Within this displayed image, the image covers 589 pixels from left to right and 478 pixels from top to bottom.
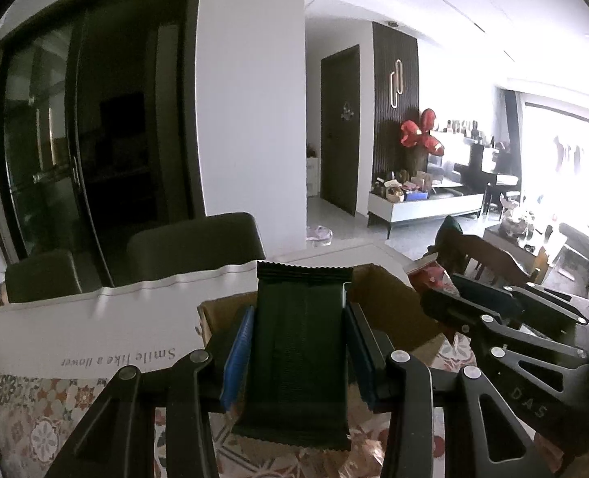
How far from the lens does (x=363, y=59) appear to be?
83.43 inches

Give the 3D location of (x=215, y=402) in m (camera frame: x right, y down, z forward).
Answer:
(-0.025, 0.050, 0.062)

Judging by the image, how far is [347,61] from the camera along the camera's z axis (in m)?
2.401

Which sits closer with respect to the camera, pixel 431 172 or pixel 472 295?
pixel 472 295

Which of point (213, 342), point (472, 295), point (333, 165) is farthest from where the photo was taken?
point (333, 165)

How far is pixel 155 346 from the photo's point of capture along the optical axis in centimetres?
36.6

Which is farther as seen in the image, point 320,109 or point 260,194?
point 320,109

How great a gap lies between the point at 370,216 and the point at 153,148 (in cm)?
220.1

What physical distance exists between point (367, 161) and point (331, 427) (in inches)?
107.96

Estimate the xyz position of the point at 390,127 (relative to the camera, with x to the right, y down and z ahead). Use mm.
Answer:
(1018, -1202, 2339)

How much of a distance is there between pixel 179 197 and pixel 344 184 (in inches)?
88.36

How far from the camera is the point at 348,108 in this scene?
2702 mm

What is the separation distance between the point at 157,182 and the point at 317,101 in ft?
9.263

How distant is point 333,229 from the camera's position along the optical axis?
2.684 metres

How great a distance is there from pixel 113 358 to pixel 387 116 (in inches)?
109.61

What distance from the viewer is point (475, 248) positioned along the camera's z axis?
1.922 ft

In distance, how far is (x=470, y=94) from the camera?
251.0cm

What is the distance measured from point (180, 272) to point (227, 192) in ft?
2.564

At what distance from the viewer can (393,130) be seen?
236.5cm

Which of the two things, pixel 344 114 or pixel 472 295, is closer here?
pixel 472 295

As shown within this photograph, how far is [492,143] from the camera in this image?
9.408 ft

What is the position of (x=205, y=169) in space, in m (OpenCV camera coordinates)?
(-0.458, -0.361, 1.198)

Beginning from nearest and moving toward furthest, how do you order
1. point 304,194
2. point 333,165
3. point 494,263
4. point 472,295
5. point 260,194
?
1. point 472,295
2. point 494,263
3. point 260,194
4. point 304,194
5. point 333,165
